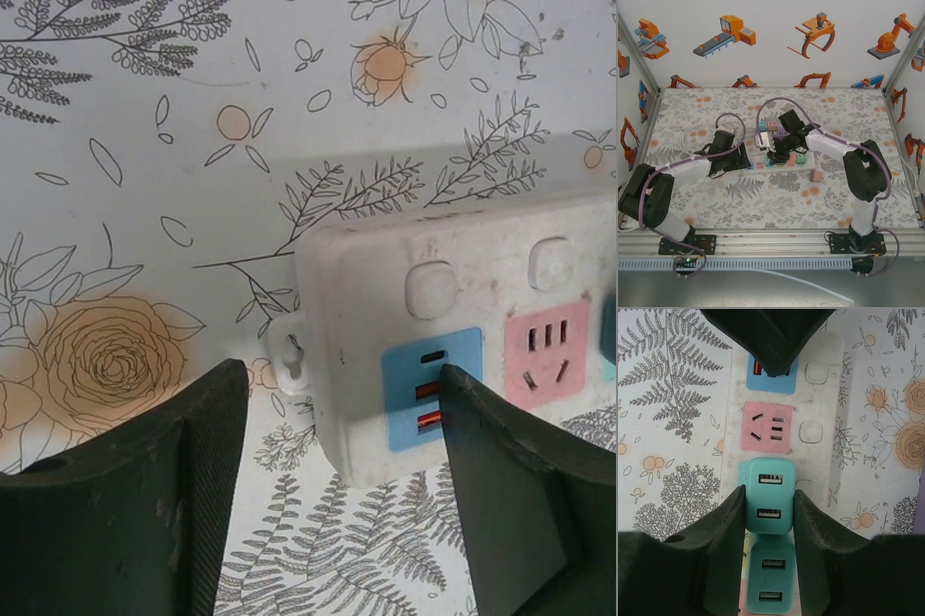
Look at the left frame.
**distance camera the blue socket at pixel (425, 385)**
That's 14.5 centimetres.

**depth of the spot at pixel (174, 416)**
Maybe 10.0 centimetres.

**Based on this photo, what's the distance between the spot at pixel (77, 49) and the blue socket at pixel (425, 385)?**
They're about 12.6 centimetres apart.

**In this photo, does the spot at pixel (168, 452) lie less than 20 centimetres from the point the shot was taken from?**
yes

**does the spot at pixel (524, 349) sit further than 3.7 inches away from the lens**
yes

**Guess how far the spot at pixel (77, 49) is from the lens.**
12.5 centimetres, roughly.

